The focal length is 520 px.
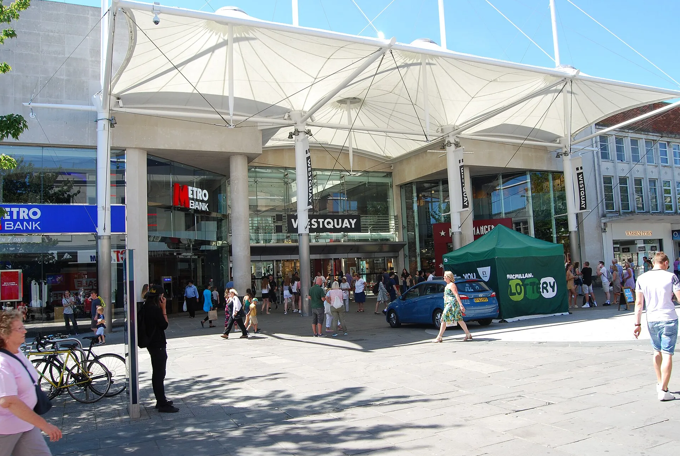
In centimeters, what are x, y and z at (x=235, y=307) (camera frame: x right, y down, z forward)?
(-306, 233, 1529)

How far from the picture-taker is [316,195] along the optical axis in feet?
111

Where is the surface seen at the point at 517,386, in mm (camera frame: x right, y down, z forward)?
(2586, 2312, 7566)

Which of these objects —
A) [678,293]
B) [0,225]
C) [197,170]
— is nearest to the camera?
[678,293]

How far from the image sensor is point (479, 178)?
3474 cm

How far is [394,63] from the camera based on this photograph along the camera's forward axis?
69.9 ft

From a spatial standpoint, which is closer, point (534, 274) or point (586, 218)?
point (534, 274)

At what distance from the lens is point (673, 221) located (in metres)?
36.4

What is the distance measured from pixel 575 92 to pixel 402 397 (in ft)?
74.6

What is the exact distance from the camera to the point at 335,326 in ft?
51.4

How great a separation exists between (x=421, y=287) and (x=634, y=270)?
928 inches

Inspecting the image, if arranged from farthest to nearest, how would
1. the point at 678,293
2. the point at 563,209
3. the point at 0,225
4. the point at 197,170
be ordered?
the point at 563,209 > the point at 197,170 > the point at 0,225 > the point at 678,293

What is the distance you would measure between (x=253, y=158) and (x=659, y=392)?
70.9 feet

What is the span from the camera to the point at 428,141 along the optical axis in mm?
27996

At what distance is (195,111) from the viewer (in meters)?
23.9

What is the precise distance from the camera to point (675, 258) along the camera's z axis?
3686 centimetres

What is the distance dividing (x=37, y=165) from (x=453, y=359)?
18.7 m

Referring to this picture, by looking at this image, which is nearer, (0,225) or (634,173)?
(0,225)

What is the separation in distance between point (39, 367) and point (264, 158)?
2433cm

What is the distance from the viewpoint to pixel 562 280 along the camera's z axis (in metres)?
17.2

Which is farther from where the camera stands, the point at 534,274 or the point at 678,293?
the point at 534,274

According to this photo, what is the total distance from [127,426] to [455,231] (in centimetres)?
2322

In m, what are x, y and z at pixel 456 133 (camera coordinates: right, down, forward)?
(6.16, -5.02, 27.41)
